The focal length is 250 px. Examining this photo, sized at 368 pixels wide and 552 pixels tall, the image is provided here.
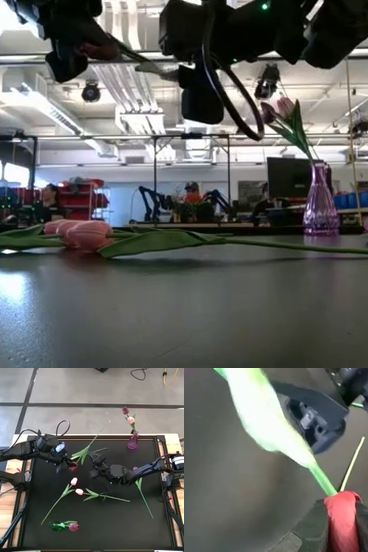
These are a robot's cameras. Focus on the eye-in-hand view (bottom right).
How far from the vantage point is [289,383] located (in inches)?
5.95

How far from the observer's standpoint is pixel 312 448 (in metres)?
0.227

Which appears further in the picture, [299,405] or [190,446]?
[190,446]

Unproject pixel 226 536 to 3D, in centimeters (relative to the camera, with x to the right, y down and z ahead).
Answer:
(-6.2, 9.8, 33.1)

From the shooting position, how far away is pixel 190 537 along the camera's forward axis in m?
0.320

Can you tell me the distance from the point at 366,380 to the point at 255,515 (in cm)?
24.3

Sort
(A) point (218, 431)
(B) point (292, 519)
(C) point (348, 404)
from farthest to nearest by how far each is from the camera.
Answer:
(A) point (218, 431)
(B) point (292, 519)
(C) point (348, 404)

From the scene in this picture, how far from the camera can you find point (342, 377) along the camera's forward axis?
0.602 feet

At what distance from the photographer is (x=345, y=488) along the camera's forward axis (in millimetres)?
421

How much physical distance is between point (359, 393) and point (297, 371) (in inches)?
2.17

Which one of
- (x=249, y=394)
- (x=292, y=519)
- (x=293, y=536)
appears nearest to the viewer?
(x=293, y=536)

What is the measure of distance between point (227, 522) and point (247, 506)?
0.111 ft

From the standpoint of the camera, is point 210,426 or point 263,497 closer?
point 263,497

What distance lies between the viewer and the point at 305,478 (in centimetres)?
40.9

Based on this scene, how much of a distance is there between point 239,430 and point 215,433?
0.129ft

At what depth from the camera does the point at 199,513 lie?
1.107 ft

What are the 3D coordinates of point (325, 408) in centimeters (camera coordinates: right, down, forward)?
(3.5, -3.7, 17.6)

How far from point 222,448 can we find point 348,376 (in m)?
0.258

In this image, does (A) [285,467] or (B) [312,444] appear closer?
(B) [312,444]

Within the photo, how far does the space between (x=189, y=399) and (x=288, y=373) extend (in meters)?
0.306

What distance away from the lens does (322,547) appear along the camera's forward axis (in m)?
0.065

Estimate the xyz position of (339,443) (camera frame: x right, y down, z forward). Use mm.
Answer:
(121, -31, 468)

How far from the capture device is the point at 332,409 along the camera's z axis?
0.176 meters
